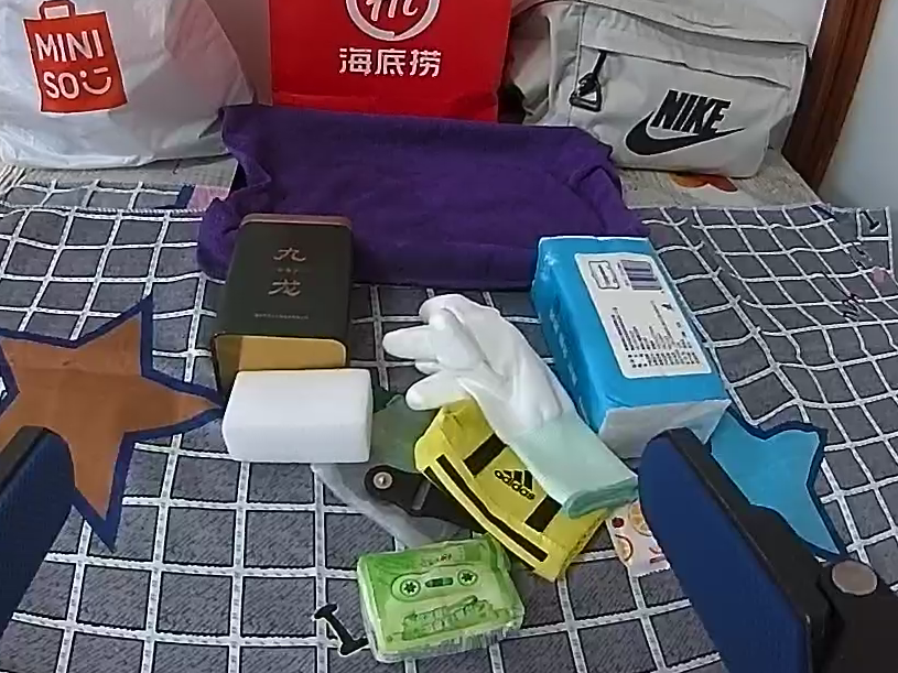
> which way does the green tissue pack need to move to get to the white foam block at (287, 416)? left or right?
Left
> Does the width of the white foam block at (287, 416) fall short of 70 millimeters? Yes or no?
Yes
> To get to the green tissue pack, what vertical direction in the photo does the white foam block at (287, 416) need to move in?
Down
